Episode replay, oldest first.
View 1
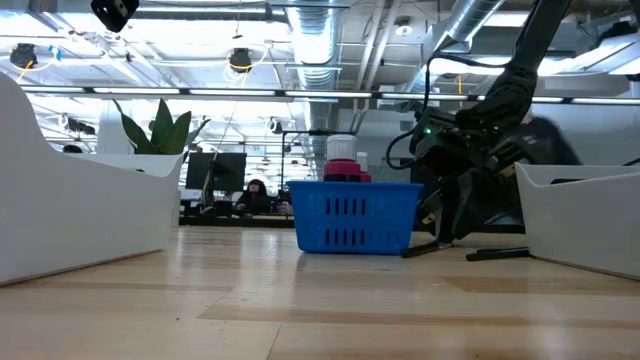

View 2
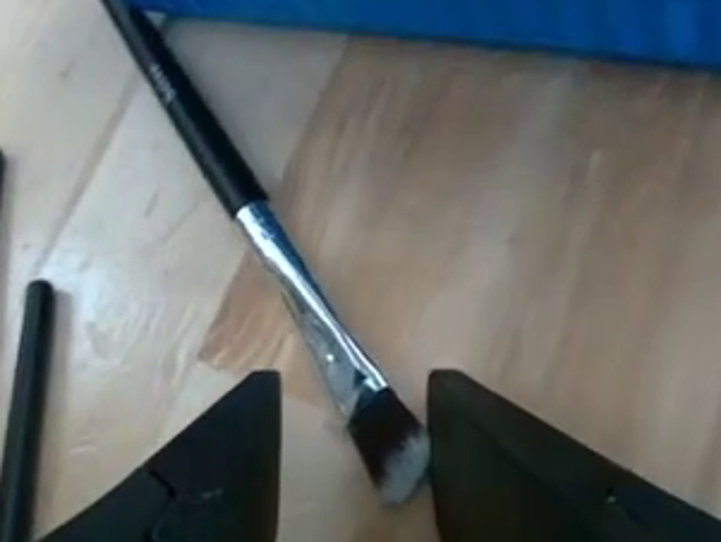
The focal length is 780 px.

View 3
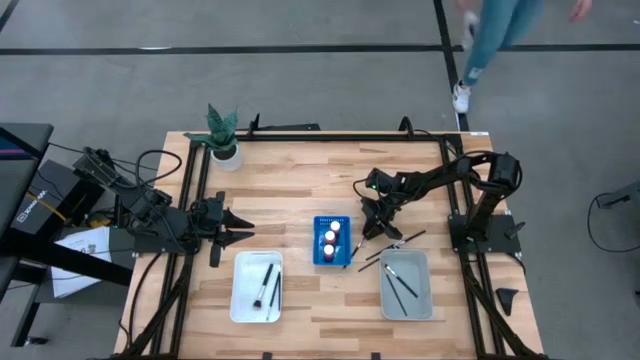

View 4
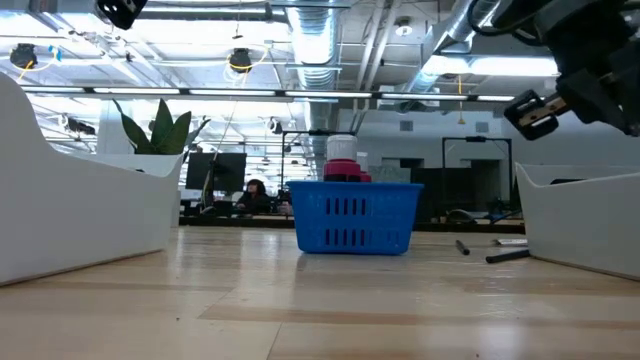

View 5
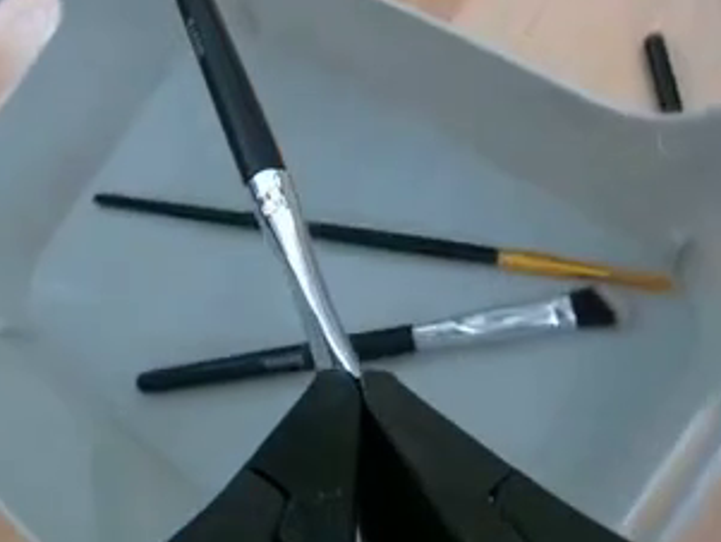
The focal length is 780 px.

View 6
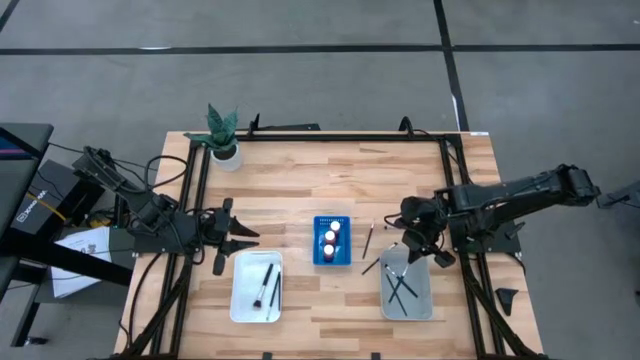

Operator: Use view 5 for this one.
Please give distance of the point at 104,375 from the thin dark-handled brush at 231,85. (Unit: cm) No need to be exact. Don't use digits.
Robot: Thirteen centimetres
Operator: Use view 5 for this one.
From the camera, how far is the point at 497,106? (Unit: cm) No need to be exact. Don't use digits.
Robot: Twenty centimetres
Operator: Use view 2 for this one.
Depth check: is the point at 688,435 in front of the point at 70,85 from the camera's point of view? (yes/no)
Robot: Yes
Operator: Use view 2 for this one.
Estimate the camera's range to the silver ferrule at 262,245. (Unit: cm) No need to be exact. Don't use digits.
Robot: Eleven centimetres
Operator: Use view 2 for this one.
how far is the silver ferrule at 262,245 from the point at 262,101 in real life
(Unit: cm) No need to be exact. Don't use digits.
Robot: Three centimetres
